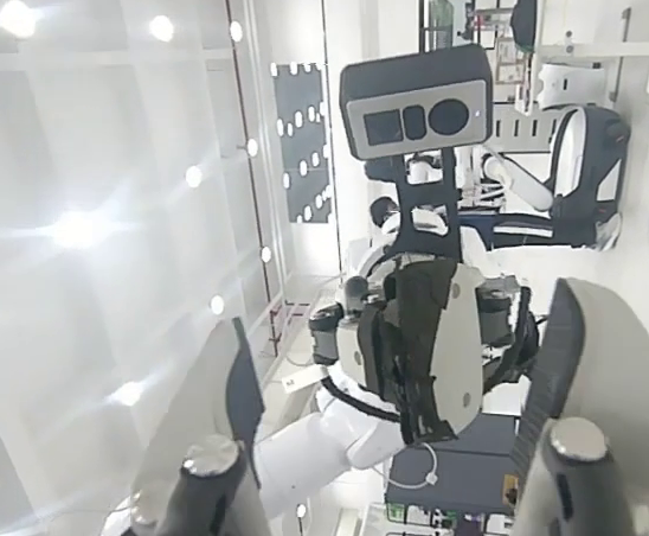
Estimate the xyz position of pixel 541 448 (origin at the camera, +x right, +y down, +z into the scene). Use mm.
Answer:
(37, 31, 82)

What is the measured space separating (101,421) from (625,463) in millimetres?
6137

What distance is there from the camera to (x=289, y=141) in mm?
7839

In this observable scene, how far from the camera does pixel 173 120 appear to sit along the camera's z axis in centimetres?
652.2

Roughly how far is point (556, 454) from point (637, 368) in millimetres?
24

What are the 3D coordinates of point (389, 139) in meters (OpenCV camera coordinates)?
(0.032, -0.057, 0.247)

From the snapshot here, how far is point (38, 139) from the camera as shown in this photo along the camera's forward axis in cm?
505.8

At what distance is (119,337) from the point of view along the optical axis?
18.910 feet

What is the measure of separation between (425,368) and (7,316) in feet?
17.442

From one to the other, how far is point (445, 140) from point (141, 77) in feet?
21.109

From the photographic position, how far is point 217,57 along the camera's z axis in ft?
23.855

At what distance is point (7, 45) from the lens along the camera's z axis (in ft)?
16.049

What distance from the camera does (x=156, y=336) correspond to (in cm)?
623.8

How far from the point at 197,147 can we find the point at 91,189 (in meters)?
1.676

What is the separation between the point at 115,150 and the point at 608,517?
243.96 inches

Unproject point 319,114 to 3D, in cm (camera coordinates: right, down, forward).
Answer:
(-0.3, -208.4, 764.8)

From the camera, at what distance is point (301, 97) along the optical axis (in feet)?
25.256

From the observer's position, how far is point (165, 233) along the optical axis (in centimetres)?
639.5
